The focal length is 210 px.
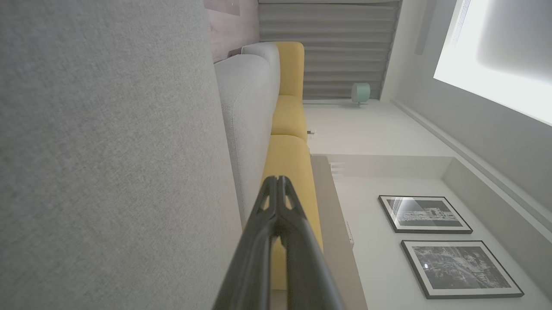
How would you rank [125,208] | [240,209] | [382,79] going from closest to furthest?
1. [125,208]
2. [240,209]
3. [382,79]

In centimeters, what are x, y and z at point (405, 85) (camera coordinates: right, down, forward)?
(212.7, -130.0, 341.3)

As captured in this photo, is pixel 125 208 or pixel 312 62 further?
pixel 312 62

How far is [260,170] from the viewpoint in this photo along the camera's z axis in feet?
3.305

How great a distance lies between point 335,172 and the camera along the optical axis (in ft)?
7.427

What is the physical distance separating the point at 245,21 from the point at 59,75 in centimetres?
263.6

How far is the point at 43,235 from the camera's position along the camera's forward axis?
0.104m

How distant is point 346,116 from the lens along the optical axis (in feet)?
10.182

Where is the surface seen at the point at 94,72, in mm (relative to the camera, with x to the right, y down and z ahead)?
(-115, -58, 128)

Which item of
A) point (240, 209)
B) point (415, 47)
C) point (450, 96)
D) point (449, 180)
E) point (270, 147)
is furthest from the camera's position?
point (415, 47)

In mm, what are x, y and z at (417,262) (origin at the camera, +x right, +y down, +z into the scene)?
(983, 687, 1425)

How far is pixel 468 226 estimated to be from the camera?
1.681m

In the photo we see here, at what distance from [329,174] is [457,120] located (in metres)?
1.785

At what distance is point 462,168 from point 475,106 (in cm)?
73.4

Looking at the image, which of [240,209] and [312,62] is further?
[312,62]

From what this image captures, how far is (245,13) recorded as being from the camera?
224.7 cm

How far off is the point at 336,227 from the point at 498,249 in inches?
51.85

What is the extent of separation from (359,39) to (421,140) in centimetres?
196.1

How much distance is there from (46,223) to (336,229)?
1380 millimetres

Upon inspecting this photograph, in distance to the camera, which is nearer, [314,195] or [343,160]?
[314,195]

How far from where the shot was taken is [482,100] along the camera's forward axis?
2.038 metres

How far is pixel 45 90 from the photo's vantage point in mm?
101

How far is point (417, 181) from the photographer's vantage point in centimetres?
222.8
